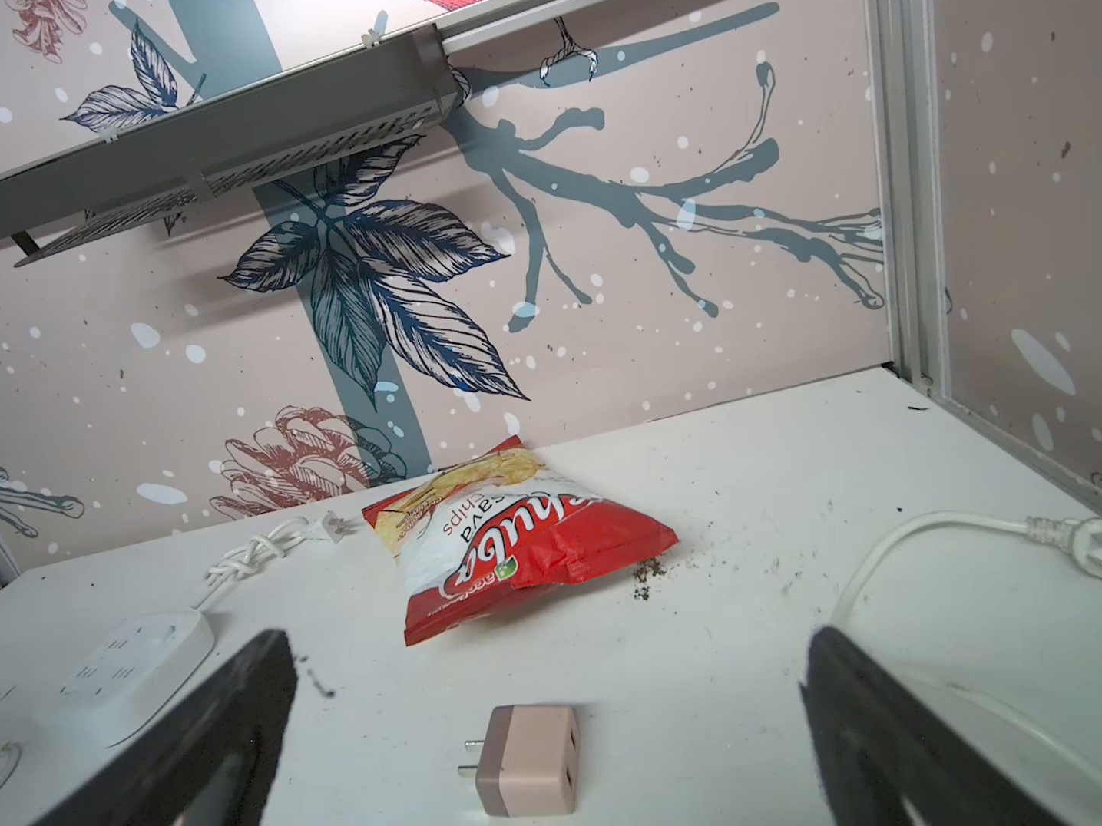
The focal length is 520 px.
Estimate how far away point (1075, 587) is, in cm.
28.4
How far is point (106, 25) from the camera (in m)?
0.529
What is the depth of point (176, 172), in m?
0.405
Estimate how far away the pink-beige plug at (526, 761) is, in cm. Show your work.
Physical span: about 5.0 cm
Edges: (479, 761), (577, 761)
Apparent span = 577 - 479 = 98 px
Depth = focal length * physical span / apparent span = 520 * 5.0 / 98 = 26.5 cm
